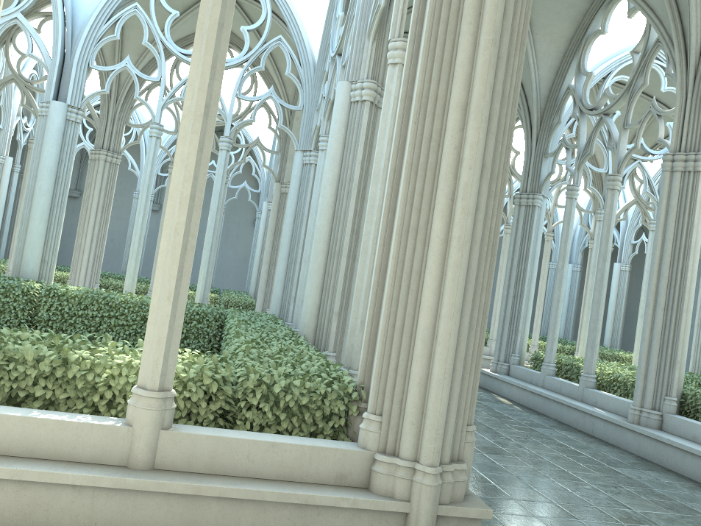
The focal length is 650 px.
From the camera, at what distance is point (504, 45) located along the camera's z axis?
411 centimetres

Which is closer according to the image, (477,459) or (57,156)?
(477,459)

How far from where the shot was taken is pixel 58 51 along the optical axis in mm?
11540

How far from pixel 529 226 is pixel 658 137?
3.81 meters

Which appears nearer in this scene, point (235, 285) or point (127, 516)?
point (127, 516)

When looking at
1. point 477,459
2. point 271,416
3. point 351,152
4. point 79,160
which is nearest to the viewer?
point 271,416

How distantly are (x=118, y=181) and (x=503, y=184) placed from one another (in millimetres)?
26668

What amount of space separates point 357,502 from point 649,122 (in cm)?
1675

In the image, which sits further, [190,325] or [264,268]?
[264,268]

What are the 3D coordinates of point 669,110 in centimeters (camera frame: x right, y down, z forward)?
(470, -225, 959)

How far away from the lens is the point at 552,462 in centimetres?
726

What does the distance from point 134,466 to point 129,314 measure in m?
7.52

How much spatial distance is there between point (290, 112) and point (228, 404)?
13358 mm

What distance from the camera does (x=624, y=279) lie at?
78.3ft

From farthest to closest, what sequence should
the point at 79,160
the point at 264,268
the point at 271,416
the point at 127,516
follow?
the point at 79,160
the point at 264,268
the point at 271,416
the point at 127,516

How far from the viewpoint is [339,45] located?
33.3 ft

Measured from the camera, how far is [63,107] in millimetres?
11470

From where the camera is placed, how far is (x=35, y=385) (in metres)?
4.18

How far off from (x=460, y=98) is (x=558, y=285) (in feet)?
27.6

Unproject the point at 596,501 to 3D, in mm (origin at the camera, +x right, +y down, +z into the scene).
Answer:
(2228, 2154, 5895)

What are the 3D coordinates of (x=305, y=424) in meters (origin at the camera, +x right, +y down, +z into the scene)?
(-0.30, 1.08, 4.38)

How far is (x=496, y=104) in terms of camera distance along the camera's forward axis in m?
4.09

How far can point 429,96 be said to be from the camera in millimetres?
4145
